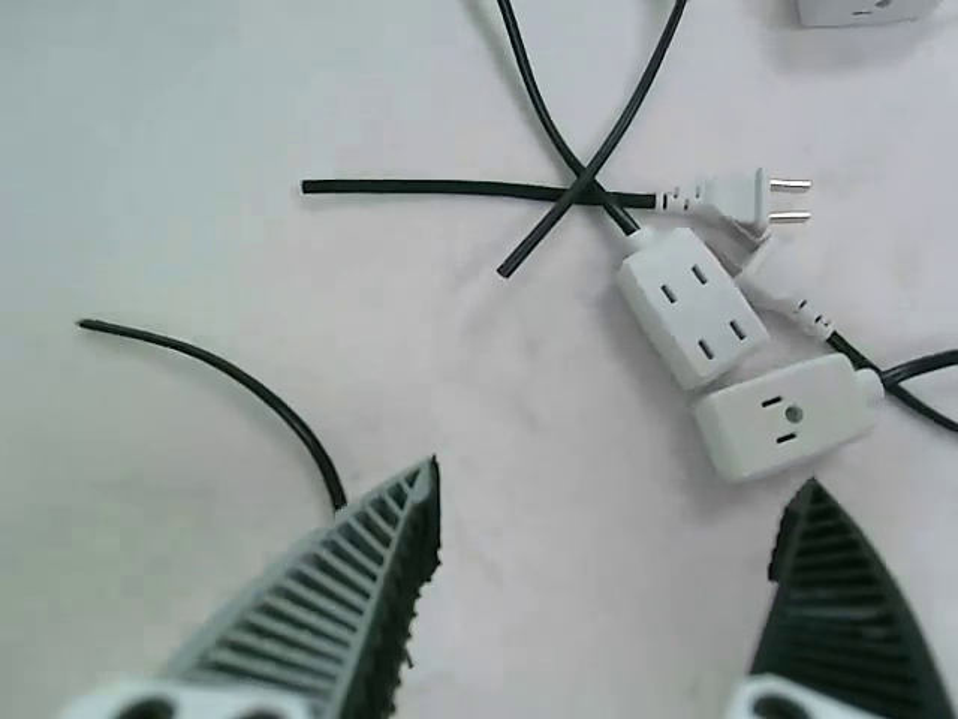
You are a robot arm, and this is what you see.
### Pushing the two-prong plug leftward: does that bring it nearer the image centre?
Yes

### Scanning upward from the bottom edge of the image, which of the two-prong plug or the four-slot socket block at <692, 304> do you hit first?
The four-slot socket block

